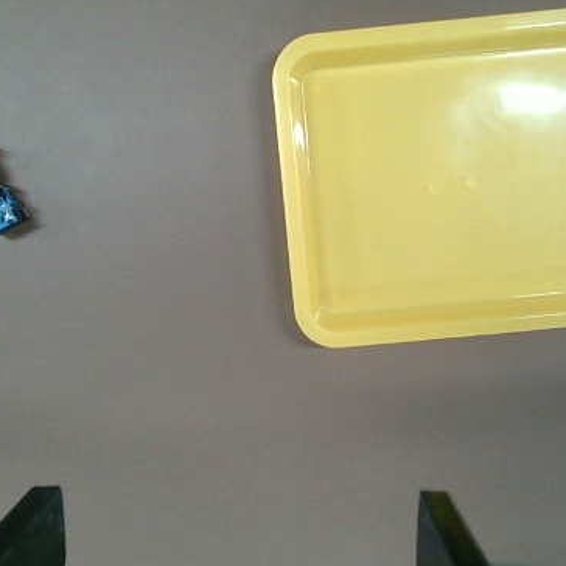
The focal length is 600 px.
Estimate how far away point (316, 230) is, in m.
0.542
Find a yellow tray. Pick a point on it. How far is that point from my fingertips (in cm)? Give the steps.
Where the fingertips would meet: pixel (247, 503), depth ≈ 16.4 cm
Yellow tray: pixel (478, 165), depth ≈ 53.1 cm
Forward = object depth - fingertip depth = 53.1 - 16.4 = 36.7 cm
Right of the fingertips ≈ 18.0 cm
Down from the fingertips ≈ -16.4 cm
Straight-line distance = √(forward² + right² + down²) = √(36.7² + 18.0² + (-16.4)²) = 44.0 cm
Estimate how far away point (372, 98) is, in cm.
52.4
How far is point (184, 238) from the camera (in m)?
0.546
